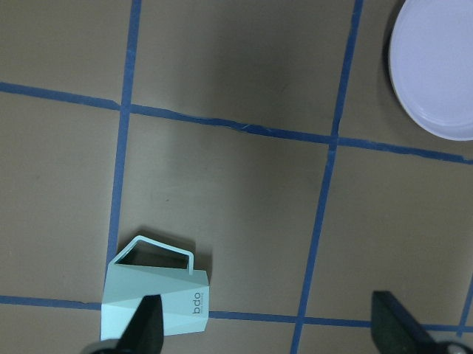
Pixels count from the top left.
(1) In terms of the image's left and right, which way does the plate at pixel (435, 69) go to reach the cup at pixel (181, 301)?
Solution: left
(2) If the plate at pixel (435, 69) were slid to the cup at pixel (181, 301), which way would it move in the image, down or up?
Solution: down
